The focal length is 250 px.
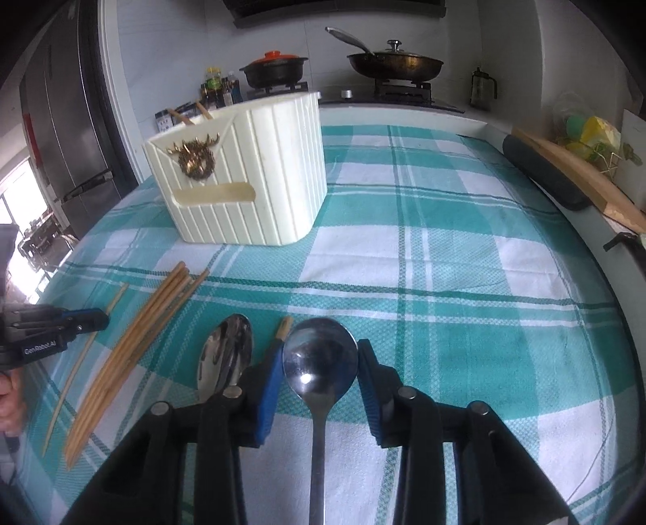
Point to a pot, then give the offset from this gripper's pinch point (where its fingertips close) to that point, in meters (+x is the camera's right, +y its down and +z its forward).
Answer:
(274, 71), offset (-0.150, -0.732, 0.474)

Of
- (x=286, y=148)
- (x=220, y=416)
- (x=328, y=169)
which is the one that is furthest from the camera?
(x=328, y=169)

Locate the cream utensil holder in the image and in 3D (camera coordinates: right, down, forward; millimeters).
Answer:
(246,178), at (-57, -79, 178)

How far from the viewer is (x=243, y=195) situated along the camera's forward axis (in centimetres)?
19.2

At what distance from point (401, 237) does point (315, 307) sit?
0.107 m

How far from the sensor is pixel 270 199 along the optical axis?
0.190m

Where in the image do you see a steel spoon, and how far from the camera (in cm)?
(319,355), 11.1 cm

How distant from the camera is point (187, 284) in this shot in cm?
20.5

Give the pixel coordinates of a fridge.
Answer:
[60,121]

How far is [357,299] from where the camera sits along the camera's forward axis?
176 millimetres

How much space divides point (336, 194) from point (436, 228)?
4.88 inches

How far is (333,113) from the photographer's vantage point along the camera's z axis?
0.497m

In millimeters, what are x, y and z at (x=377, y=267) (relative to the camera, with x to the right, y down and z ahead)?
(47, -9, 195)

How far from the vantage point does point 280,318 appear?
172mm

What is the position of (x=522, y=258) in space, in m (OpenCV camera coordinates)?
(0.198, -0.021, 0.181)

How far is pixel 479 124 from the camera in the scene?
42.1cm

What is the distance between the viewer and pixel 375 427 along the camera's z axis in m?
0.074

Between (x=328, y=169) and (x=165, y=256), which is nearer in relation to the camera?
(x=165, y=256)

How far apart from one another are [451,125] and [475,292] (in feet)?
1.682

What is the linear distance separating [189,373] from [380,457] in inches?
5.21

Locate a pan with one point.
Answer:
(393, 65)

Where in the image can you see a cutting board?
[573,178]

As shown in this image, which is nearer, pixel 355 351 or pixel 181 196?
pixel 355 351
